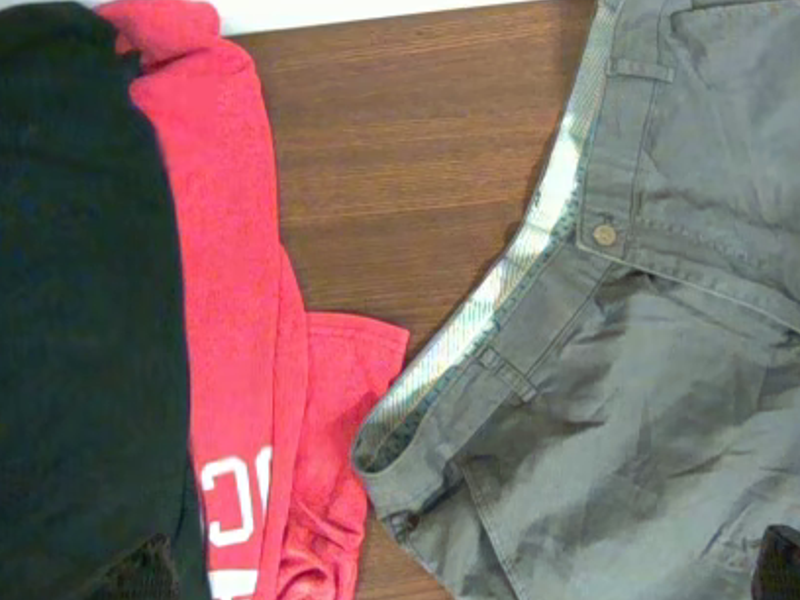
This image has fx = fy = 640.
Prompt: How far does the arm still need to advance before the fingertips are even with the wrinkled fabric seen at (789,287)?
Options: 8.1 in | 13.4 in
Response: 13.4 in

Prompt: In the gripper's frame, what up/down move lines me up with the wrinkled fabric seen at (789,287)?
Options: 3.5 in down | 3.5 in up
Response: 3.5 in down

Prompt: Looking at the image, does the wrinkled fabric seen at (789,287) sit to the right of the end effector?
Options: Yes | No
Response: Yes

